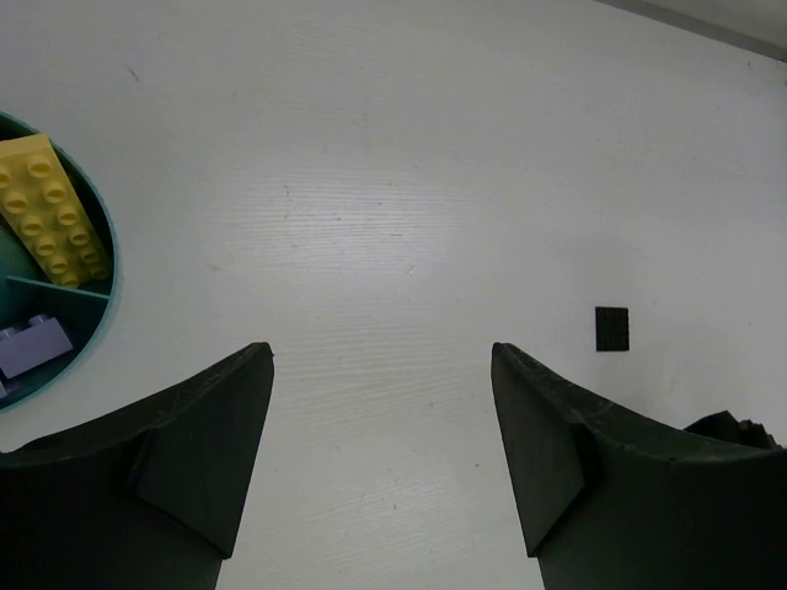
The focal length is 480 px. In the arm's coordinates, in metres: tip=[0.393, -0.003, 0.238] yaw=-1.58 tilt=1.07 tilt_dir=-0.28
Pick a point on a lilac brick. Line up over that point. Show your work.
Lilac brick: pixel (26, 349)
Going straight down, the gripper lands at: (254, 358)
Offset right in the image ~ -0.124 m
Offset up in the image ~ 0.004 m
Image right, in the arm's axes = (cos(yaw), sin(yaw)) = (cos(-1.58), sin(-1.58)) = (-0.009, -1.000)
Image up, in the arm's axes = (-sin(yaw), cos(yaw)) = (1.000, -0.009)
Move = offset right * image right + offset up * image up = -0.124 * (-0.009, -1.000) + 0.004 * (1.000, -0.009) = (0.005, 0.124) m
New position = tip + move = (0.393, -0.003) + (0.005, 0.124) = (0.398, 0.121) m
Distance to move = sqrt(0.005**2 + 0.124**2) = 0.124 m
Lined up to begin with (within 0.02 m)? 0.124 >= 0.02, so no
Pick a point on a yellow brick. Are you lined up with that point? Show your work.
Yellow brick: pixel (42, 209)
Going straight down, the gripper lands at: (254, 358)
Offset right in the image ~ -0.118 m
Offset up in the image ~ 0.070 m
Image right, in the arm's axes = (cos(yaw), sin(yaw)) = (cos(-1.58), sin(-1.58)) = (-0.009, -1.000)
Image up, in the arm's axes = (-sin(yaw), cos(yaw)) = (1.000, -0.009)
Move = offset right * image right + offset up * image up = -0.118 * (-0.009, -1.000) + 0.070 * (1.000, -0.009) = (0.071, 0.117) m
New position = tip + move = (0.393, -0.003) + (0.071, 0.117) = (0.464, 0.114) m
Distance to move = sqrt(0.071**2 + 0.117**2) = 0.137 m
Lined up (within 0.02 m)? 0.137 >= 0.02, so no
